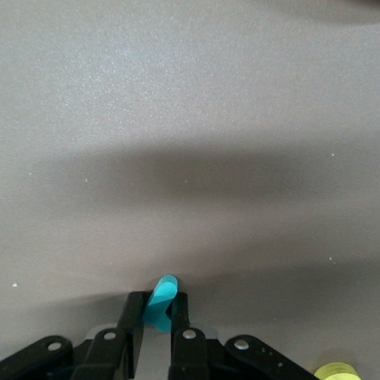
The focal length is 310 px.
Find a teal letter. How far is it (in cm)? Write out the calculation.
Pixel: (161, 303)
Edge pixels: (156, 327), (165, 274)
Size in the image = sqrt((165 - 156)**2 + (327 - 274)**2) = 54 px
True size ~ 2.7 cm
Distance from the camera = focal length * true size / size in the image = 310 * 2.7 / 54 = 15.5 cm
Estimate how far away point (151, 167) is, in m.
0.143
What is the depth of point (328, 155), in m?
0.142
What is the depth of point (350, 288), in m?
0.156
